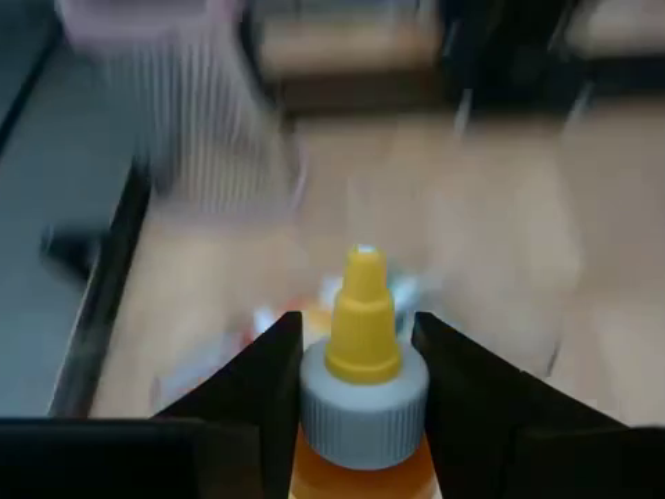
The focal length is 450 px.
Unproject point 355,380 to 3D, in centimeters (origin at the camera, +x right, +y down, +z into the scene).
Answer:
(0.4, 2.3, 7.9)

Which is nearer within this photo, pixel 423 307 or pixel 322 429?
pixel 322 429

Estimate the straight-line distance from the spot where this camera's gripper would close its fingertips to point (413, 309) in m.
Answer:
0.238

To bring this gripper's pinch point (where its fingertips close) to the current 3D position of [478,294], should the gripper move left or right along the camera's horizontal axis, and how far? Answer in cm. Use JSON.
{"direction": "right", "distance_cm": 10.4}

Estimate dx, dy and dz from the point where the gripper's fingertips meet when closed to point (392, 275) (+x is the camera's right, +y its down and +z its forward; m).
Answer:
(0.042, 0.000, 0.247)

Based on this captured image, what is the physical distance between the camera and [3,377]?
122.1cm

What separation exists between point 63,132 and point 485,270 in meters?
1.860

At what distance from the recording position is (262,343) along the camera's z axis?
0.085m

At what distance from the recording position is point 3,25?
7.017 ft

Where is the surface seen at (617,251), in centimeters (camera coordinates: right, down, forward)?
(21.7, 0.2, 35.0)

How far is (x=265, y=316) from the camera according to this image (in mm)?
348

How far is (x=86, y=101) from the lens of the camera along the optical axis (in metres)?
1.796

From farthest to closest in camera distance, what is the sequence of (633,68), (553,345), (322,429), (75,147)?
(75,147), (633,68), (553,345), (322,429)

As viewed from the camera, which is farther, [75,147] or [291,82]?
[75,147]

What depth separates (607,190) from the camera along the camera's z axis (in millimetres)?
378

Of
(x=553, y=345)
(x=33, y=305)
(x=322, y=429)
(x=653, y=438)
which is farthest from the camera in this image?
(x=33, y=305)

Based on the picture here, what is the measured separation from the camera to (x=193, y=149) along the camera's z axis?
0.367 meters

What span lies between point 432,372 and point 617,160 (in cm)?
39.1

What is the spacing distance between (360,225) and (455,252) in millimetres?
80

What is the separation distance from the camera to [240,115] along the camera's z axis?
34.1 cm

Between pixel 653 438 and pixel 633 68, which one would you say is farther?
pixel 633 68

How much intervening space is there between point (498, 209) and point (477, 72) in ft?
0.490

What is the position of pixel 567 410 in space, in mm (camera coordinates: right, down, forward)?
(32, 22, 62)

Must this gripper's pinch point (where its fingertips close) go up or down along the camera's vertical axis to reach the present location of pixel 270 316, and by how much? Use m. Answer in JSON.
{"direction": "down", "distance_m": 0.032}

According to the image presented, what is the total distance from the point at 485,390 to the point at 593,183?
1.237 feet

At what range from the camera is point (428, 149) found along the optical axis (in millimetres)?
418
